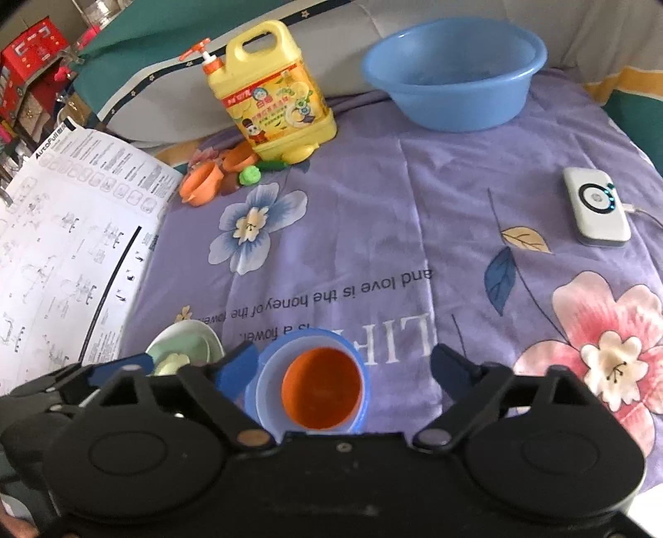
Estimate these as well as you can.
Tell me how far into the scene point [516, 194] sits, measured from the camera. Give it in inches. 11.0 inches
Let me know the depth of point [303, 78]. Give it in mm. 385 millimeters
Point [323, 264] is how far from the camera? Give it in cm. 33.0 centimeters
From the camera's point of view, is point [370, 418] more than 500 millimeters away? no
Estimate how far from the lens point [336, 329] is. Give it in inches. 11.1 inches
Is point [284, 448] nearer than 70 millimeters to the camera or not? yes
